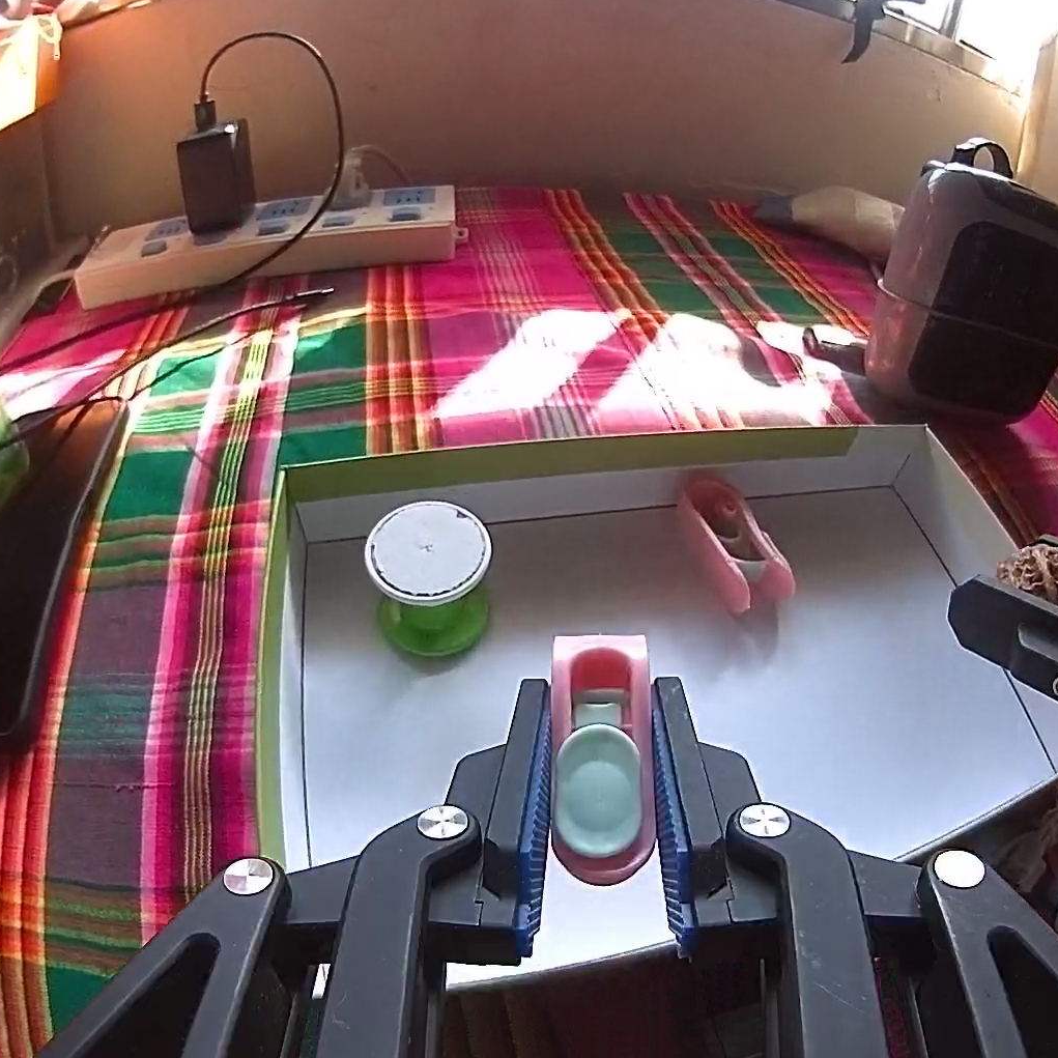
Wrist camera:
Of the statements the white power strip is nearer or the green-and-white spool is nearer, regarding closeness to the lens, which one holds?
the green-and-white spool is nearer

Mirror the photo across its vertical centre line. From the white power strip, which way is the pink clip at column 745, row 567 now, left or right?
left

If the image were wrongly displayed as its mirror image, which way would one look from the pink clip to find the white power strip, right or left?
right

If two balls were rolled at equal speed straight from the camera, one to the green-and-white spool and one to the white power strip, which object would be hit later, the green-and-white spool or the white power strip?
the white power strip

